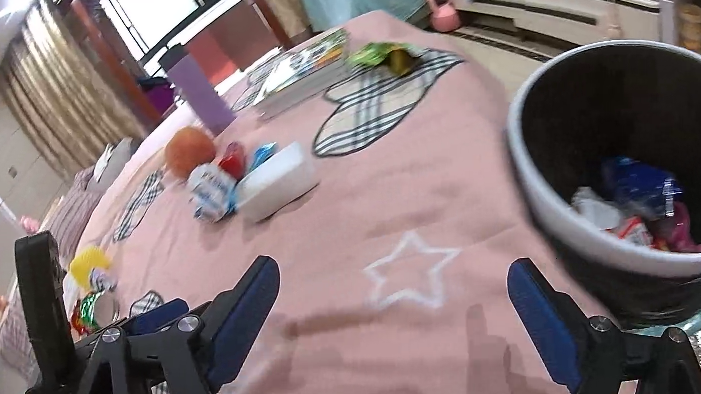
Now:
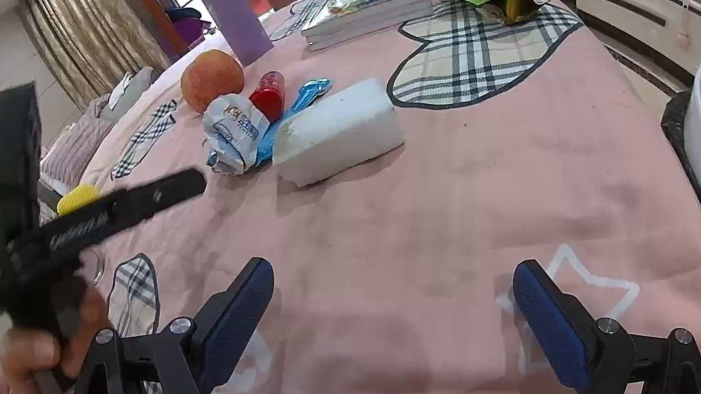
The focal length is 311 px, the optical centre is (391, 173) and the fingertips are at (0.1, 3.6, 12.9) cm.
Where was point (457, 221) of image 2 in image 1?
[343, 228]
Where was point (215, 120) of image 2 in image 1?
[196, 184]
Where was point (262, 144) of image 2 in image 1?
[231, 197]
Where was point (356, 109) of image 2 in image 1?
[285, 165]
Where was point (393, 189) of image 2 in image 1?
[308, 214]
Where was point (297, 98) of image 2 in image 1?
[254, 160]
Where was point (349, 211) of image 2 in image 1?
[284, 233]
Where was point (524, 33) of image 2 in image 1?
[409, 82]
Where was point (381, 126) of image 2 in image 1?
[299, 175]
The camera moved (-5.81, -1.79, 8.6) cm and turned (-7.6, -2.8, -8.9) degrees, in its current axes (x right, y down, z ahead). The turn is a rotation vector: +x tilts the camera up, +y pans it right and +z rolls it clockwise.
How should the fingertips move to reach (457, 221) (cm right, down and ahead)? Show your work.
Match in image 1: (343, 228)
Lens distortion: small
With the camera's turn undone = (343, 228) rotated by (7.6, 2.8, 8.9) degrees = (354, 179)
Shift in x = 354 - 457 = -103 px
Pixels from centre = 354 - 391 = -37 px
Depth = (focal length × move right - pixels from centre × move ahead) / shift = (311 × (-5.81) - (-37) × 8.6) / (-103) = (-1806.91 - (-318.2)) / (-103) = -1488.71 / (-103) = 14.5 cm
Right of the camera = (x - centre x) × depth / focal length = (457 - 391) × 14.5 / 311 = 3.1 cm
Down from the camera = (y - centre y) × depth / focal length = (221 - 173) × 14.5 / 311 = 2.2 cm
From the fingertips = (right, down, depth) - fingertips = (3.1, 2.2, 14.5) - (0.1, 3.6, 12.9) = (3.0, -1.4, 1.6) cm
Between the fingers? no
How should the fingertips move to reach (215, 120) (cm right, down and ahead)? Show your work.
Match in image 1: (196, 184)
Lens distortion: too large to triangulate
Depth ≈ 20.0 cm
Right of the camera ≈ -12.9 cm
Down from the camera ≈ -3.9 cm
From the fingertips = (right, down, depth) - fingertips = (-12.9, -3.9, 20.0) - (0.1, 3.6, 12.9) = (-13.0, -7.5, 7.1) cm
Between the fingers? no
